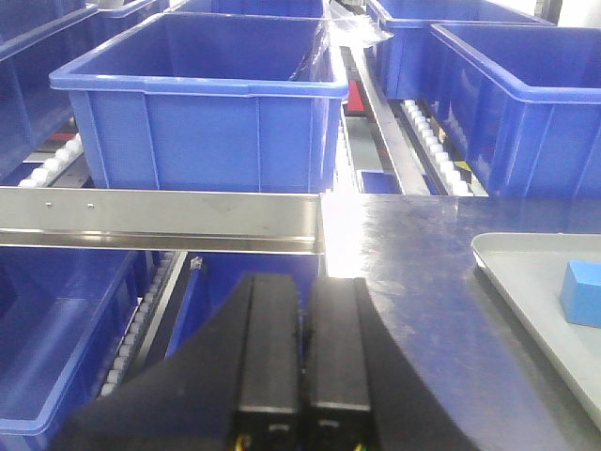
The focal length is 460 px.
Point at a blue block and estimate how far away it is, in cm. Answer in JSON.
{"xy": [582, 294], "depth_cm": 33.6}
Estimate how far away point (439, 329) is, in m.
0.364
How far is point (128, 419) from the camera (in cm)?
6.3
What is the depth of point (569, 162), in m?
0.575
